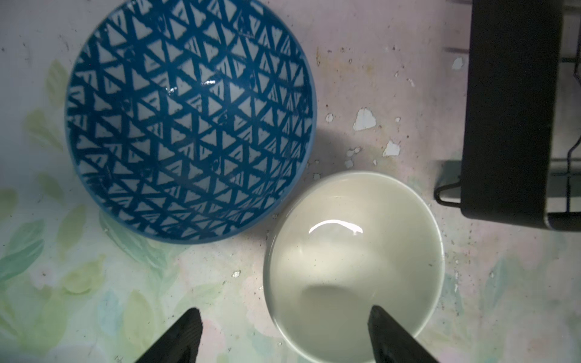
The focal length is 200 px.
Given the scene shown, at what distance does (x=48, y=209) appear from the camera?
0.510 ft

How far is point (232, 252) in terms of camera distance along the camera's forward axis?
17.3cm

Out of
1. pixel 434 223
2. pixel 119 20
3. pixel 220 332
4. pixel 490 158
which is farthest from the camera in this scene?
pixel 220 332

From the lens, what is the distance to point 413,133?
7.23 inches

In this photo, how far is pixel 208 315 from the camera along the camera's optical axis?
175mm

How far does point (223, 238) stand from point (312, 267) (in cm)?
11.2

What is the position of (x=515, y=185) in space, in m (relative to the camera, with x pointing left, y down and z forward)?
(-0.149, -0.006, 0.131)

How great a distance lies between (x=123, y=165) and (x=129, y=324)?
0.134 m

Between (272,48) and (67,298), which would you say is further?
(67,298)

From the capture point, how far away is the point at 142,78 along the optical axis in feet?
0.387

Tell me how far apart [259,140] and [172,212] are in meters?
0.067

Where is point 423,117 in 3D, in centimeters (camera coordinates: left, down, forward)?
(-12.6, -6.5, 18.4)

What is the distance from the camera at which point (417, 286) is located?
0.140 meters

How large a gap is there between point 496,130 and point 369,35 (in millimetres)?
117

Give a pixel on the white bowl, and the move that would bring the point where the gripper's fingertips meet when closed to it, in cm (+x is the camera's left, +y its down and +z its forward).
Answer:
(352, 251), offset (-6.2, -0.2, 9.0)

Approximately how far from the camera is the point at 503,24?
0.440ft

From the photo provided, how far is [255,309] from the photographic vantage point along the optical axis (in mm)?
179

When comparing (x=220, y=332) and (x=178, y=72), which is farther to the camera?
(x=220, y=332)

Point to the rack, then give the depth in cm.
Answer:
(509, 109), 13.2 cm
